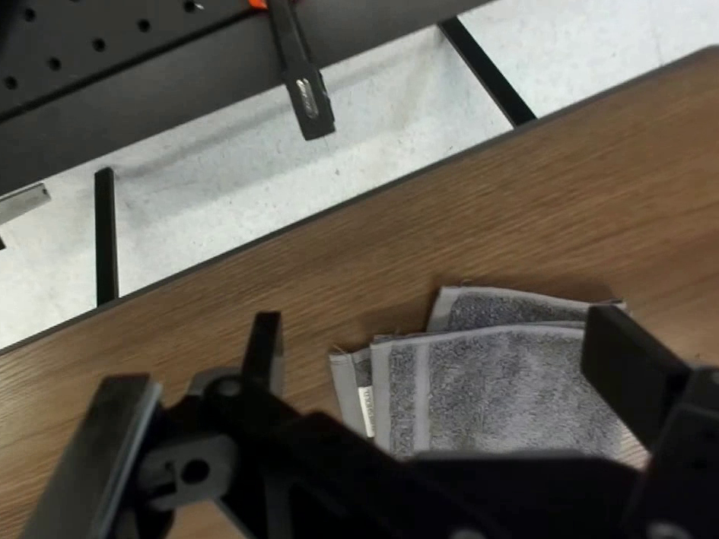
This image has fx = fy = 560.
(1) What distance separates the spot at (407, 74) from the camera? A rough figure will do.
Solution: Roughly 41 inches.
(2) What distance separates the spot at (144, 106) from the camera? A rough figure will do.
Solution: Roughly 13 inches.
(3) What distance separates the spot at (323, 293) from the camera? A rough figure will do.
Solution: Roughly 15 inches.
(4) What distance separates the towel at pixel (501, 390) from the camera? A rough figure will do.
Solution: Roughly 15 inches.
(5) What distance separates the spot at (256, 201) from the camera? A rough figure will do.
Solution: Roughly 44 inches.
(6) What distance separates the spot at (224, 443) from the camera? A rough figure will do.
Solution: Roughly 4 inches.
